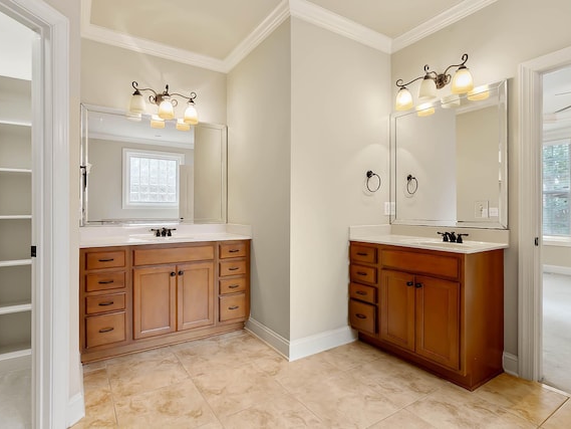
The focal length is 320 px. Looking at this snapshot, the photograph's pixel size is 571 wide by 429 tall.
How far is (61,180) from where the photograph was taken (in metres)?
1.58

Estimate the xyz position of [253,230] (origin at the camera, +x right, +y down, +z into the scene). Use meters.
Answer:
(-0.30, 0.15, 2.99)

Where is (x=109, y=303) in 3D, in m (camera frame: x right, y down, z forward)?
(-1.33, 0.68, 2.40)

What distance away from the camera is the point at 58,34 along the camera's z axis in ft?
5.08

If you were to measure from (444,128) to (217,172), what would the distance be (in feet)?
7.10

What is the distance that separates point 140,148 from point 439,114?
2675 mm

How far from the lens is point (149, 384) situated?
210 centimetres

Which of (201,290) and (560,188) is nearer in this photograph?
(201,290)

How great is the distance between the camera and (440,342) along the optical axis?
2.19 metres

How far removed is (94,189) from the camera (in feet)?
9.12

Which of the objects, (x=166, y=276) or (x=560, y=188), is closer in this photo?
(x=166, y=276)

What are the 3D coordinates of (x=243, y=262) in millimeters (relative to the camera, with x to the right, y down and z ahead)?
(-398, 452, 3027)

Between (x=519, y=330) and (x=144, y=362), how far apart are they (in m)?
2.68

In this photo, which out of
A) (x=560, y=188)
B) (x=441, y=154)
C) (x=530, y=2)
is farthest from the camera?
(x=560, y=188)

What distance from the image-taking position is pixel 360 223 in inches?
115

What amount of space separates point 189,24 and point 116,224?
184cm

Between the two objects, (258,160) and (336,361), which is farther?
(258,160)

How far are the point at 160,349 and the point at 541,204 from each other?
3.00 meters

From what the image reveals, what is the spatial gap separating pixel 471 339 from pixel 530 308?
1.61ft

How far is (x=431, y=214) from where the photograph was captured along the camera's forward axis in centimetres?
284

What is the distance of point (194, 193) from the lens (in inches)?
128

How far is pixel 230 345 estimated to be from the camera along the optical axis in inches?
108

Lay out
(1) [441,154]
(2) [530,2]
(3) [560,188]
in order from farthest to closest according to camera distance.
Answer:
(3) [560,188]
(1) [441,154]
(2) [530,2]
